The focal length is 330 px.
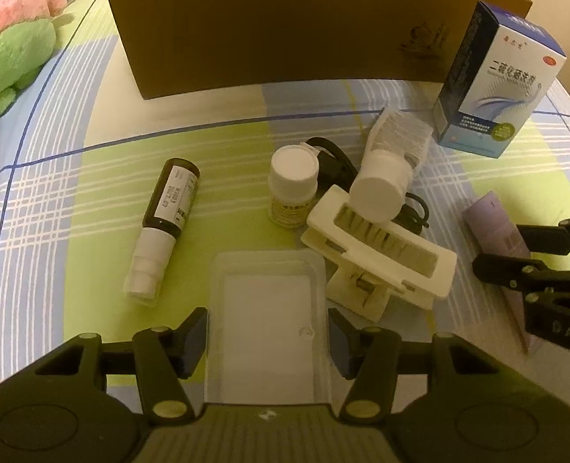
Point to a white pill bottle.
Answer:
[291, 185]

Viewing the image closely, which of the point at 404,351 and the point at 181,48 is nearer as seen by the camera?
the point at 404,351

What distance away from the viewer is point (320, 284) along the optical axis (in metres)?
0.138

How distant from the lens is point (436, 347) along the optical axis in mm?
83

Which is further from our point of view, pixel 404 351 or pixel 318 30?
pixel 318 30

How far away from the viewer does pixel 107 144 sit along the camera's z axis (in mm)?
219

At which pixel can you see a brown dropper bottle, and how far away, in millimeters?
(170, 216), 173 millimeters

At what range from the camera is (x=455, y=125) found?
21.7cm

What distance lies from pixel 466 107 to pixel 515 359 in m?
0.176

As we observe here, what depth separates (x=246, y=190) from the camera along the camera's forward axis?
0.684ft

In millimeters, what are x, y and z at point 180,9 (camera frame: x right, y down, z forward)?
(-66, -145, 170)

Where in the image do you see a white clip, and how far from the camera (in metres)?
[381, 250], 0.166 metres

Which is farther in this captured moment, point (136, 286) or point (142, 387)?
point (136, 286)

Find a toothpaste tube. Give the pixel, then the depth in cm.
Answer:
(496,220), 18.1 cm

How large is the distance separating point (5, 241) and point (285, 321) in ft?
0.706

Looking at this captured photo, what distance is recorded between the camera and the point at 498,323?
17.7cm

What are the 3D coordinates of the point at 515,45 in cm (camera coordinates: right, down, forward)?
(14.6, -11.6, 14.4)

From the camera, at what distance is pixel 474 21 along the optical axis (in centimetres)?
15.9

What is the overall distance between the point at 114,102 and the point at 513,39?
30.2cm

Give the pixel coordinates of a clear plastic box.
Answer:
(267, 308)

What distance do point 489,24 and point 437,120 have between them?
0.334ft

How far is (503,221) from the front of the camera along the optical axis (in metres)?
0.179
